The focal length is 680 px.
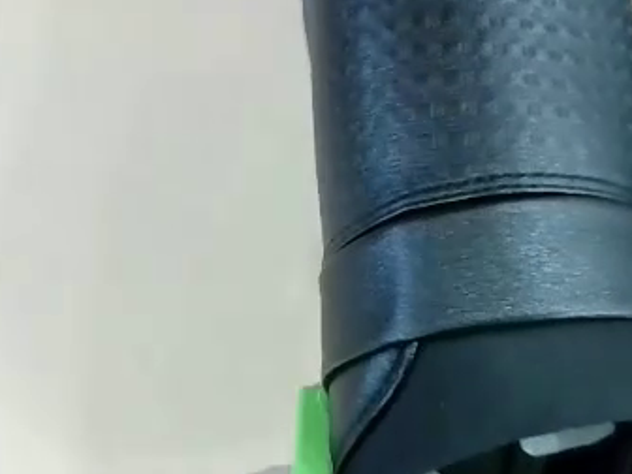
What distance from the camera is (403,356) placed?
9.9 cm

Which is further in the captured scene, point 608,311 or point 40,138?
point 40,138

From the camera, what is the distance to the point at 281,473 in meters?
0.32

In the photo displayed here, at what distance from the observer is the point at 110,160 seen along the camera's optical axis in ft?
0.94

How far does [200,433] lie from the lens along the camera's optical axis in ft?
1.04

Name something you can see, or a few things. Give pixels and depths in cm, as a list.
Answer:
- shoe (482,128): 10.1 cm

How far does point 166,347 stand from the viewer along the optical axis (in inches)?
12.14

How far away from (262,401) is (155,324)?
2.40 inches

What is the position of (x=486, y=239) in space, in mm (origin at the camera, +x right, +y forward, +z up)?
(25, 98, 0)

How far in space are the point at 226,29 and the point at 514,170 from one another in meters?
0.20

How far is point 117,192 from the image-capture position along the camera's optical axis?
291 millimetres

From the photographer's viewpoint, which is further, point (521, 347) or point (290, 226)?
point (290, 226)

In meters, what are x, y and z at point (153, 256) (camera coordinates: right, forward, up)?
(-0.072, 0.297, -0.009)

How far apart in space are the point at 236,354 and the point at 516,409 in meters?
0.22

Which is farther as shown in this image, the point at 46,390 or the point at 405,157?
the point at 46,390

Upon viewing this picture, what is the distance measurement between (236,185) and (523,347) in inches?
8.04

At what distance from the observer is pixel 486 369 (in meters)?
0.10

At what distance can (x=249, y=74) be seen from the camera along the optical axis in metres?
0.27
